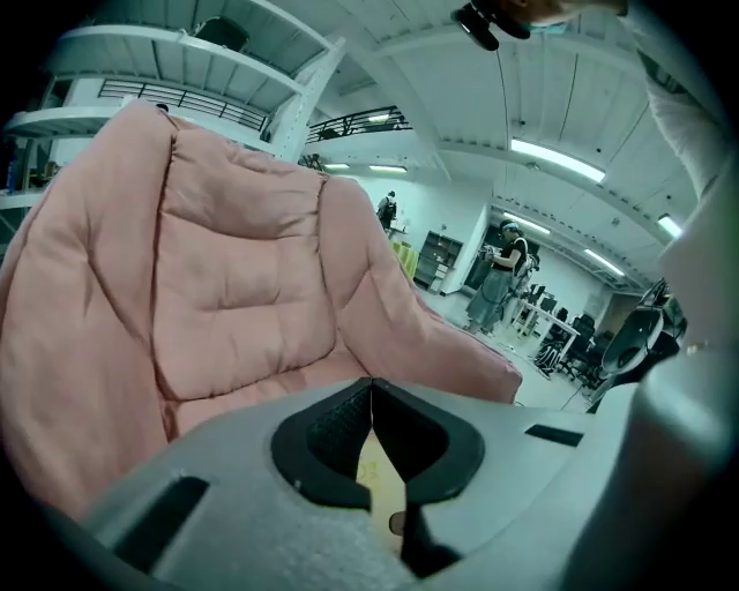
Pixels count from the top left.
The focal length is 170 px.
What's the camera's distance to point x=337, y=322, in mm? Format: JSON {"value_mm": 399}
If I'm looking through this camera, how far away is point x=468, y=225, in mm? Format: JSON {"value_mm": 3294}
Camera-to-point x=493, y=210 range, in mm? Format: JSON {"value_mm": 3825}
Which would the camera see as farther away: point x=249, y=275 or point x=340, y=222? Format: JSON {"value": "point x=340, y=222"}
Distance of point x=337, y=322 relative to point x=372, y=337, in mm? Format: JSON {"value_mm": 96}
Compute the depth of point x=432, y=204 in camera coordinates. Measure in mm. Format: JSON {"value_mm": 3607}
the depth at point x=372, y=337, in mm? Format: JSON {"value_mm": 350}
